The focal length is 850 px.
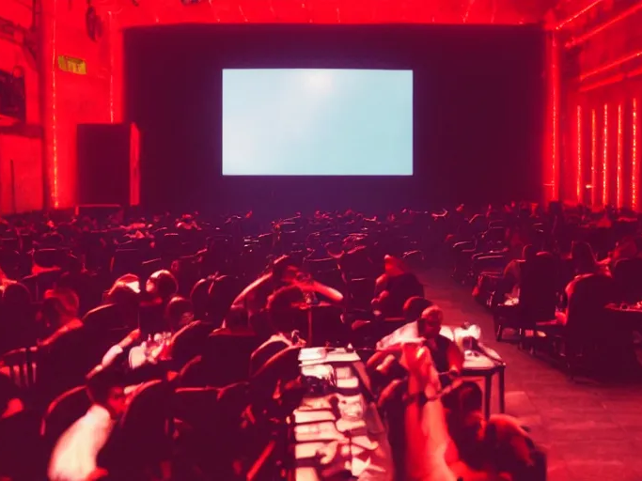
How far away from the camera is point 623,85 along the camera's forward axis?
15966 millimetres

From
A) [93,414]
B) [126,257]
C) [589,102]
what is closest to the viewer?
[93,414]

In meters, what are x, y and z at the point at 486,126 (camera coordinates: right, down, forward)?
(4.08, -2.82, 20.90)

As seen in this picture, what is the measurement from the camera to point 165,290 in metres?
6.38

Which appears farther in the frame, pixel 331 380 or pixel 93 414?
pixel 331 380

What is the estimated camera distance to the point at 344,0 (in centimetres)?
1784

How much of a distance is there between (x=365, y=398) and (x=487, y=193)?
16.6 metres

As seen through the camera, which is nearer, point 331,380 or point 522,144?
point 331,380

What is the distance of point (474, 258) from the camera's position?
10788mm

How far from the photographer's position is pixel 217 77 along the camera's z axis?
20.5 metres

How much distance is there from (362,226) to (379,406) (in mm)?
9879

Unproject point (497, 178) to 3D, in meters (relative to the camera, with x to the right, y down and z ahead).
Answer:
(4.38, -1.53, 21.01)

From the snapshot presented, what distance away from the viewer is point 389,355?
4719 mm

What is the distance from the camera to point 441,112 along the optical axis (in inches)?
820

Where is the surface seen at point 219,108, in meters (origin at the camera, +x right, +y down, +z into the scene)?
(-2.47, -3.21, 20.60)

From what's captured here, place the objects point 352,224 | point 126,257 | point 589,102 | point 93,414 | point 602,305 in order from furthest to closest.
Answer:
point 589,102 → point 352,224 → point 126,257 → point 602,305 → point 93,414

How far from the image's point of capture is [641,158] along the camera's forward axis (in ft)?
49.7

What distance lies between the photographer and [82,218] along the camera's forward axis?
1394 cm

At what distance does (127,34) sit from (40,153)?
5961 millimetres

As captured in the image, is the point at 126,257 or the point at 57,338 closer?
the point at 57,338

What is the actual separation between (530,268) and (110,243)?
5.17m

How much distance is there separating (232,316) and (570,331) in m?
3.56

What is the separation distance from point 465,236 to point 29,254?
7.50m
